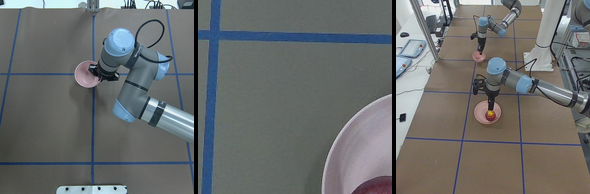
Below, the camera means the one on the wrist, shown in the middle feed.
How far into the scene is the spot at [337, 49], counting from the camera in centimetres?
About 43.1 centimeters from the camera.
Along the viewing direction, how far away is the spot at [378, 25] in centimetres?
43.0 centimeters from the camera.
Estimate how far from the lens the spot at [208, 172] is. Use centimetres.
The depth is 42.5 centimeters.
